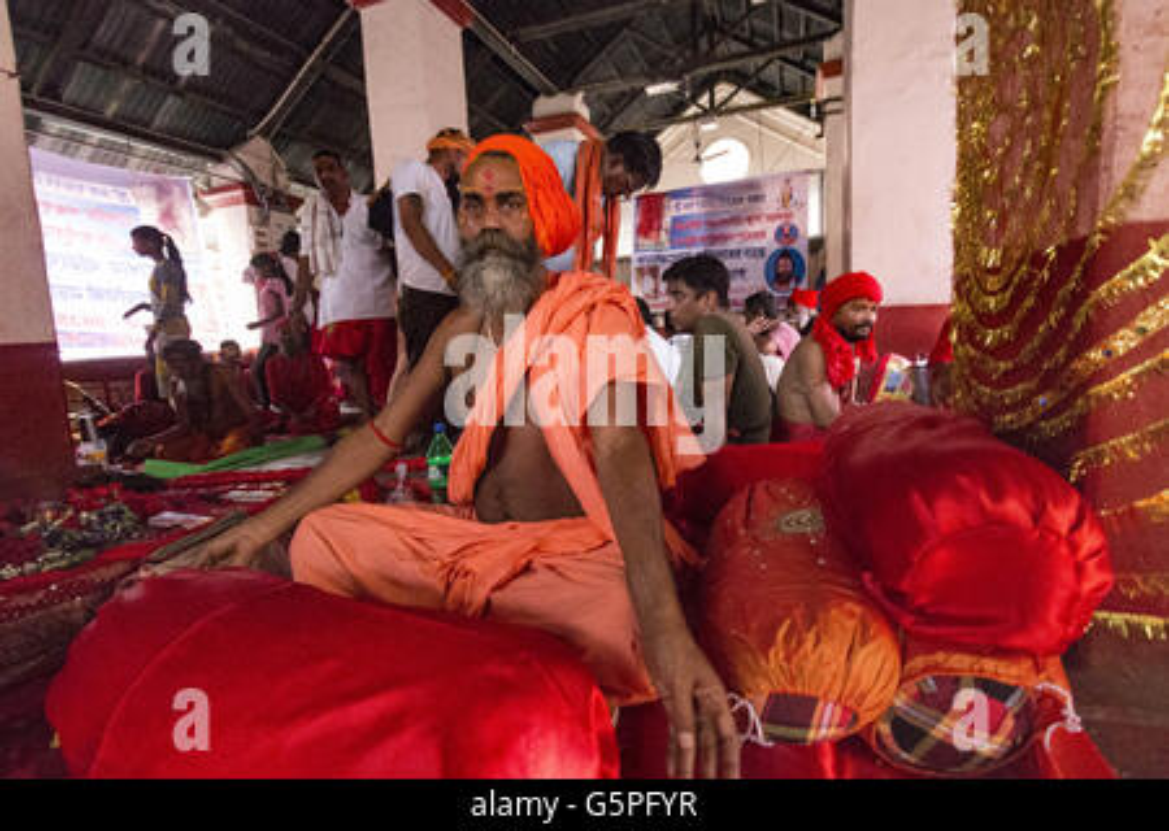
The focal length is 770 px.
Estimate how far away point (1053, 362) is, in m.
1.066
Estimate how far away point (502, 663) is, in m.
0.755
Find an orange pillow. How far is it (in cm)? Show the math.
Position in the image: (793, 619)
Edge pixels: (741, 494), (842, 736)
Apparent size = sqrt((842 - 741)**2 + (736 - 494)**2) = 262 px
True size ~ 31.6 cm
Distance = focal length * true size / apparent size = 770 * 31.6 / 262 = 92.9 cm
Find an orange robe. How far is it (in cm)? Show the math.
Position in the image: (520, 554)
Edge pixels: (442, 606), (640, 320)
Apparent size = sqrt((640 - 442)**2 + (606 - 320)**2) = 348 px
True size ~ 52.7 cm
Distance = focal length * true size / apparent size = 770 * 52.7 / 348 = 116.6 cm
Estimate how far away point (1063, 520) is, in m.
0.849
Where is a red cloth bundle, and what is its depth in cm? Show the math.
Position in the image: (318, 692)
Edge pixels: (58, 676), (603, 707)
Apparent size = sqrt((603 - 58)**2 + (707 - 676)**2) = 546 px
True size ~ 54.4 cm
Distance = focal length * true size / apparent size = 770 * 54.4 / 546 = 76.7 cm
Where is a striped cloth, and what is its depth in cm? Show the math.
Position in the image: (957, 725)
Edge pixels: (874, 733), (1035, 715)
Apparent size = sqrt((1035 - 874)**2 + (733 - 715)**2) = 162 px
True size ~ 18.7 cm
Distance = focal length * true size / apparent size = 770 * 18.7 / 162 = 88.9 cm
